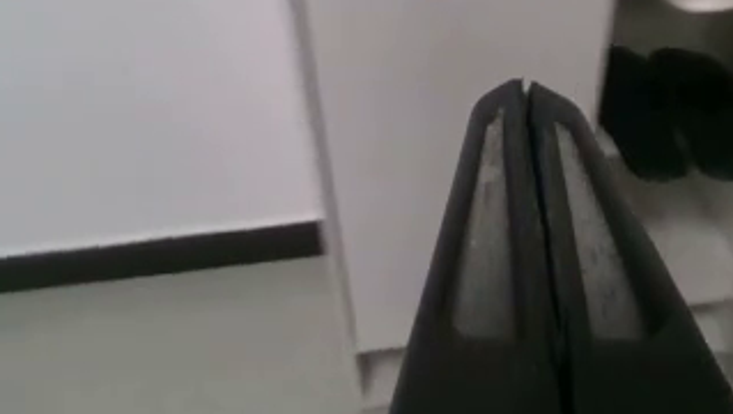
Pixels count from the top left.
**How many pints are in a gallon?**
There are eight pints in a gallon.

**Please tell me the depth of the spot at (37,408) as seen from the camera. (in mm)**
994

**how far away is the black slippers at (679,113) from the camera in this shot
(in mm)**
745

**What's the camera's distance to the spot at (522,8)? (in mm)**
526

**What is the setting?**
It looks like an indoor spot beside white furniture or a shelf unit, next to a pale wall or floor with a dark strip.

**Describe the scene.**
A dark two-fingered gripper with grey pads points toward a plain white panel. A dark strip runs along the left, and some rounded black items sit on a pale shelf at the right. The image is quite blurry.

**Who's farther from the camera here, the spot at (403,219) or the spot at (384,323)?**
spot at (384,323)

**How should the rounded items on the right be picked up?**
Grip an edge gently, one at a time.

